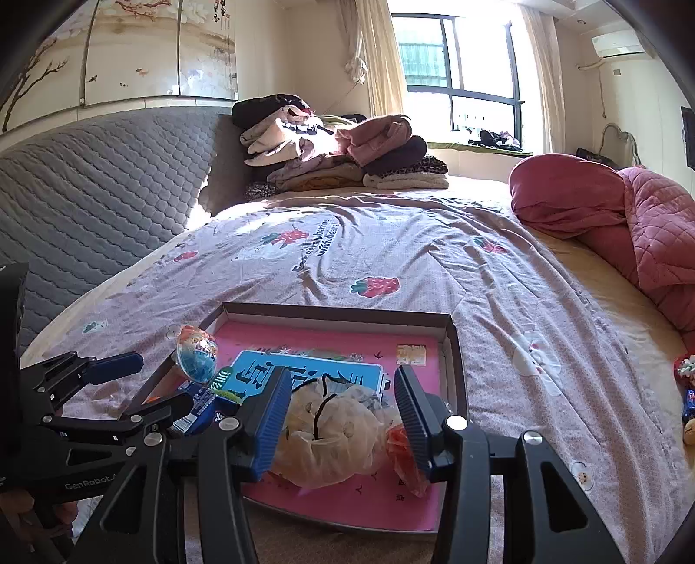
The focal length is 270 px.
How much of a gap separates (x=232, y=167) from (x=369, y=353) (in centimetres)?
126.2

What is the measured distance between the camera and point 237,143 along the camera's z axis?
115.2 cm

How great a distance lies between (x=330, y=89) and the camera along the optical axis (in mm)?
2023

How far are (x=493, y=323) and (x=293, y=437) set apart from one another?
272mm

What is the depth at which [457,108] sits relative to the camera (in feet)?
7.937

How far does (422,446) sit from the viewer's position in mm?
74

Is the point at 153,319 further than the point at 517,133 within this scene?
No

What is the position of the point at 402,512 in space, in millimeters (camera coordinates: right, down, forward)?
(39, 142, 137)

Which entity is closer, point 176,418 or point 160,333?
point 176,418

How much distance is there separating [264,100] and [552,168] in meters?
1.363

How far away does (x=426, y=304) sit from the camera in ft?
1.169

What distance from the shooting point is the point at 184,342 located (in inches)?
9.70

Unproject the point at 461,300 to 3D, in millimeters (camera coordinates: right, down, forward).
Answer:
(164, -5, 353)

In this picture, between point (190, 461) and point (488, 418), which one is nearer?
point (190, 461)

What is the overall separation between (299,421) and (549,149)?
9.933 feet

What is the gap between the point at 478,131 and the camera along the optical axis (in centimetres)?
225.7

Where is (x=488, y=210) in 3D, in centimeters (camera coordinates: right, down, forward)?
(37.3, -24.3, 59.4)

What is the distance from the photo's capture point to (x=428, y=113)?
8.297 ft

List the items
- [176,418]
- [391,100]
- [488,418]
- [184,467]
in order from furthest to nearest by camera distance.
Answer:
1. [391,100]
2. [488,418]
3. [176,418]
4. [184,467]

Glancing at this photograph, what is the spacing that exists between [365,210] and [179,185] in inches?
29.89

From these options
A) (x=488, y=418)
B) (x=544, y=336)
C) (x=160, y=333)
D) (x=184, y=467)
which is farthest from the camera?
(x=160, y=333)

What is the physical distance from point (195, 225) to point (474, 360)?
1087mm

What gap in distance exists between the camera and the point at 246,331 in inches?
13.27
